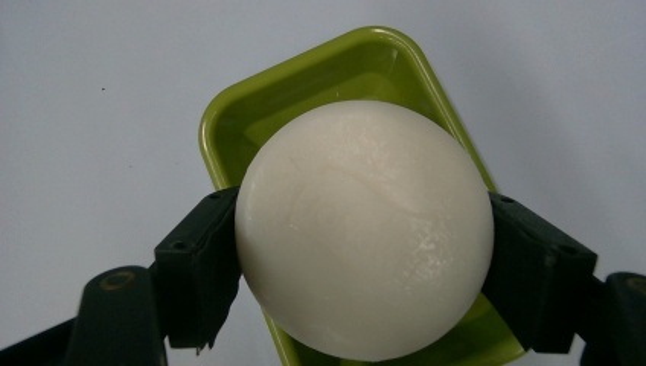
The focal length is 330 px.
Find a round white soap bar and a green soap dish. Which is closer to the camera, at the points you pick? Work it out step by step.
Round white soap bar: at (364, 221), depth ≈ 7.1 cm
Green soap dish: at (369, 64), depth ≈ 13.7 cm
Depths: 7.1 < 13.7
Closer to the camera: round white soap bar
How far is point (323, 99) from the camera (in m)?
0.146
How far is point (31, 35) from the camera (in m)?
0.185
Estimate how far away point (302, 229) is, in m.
0.073
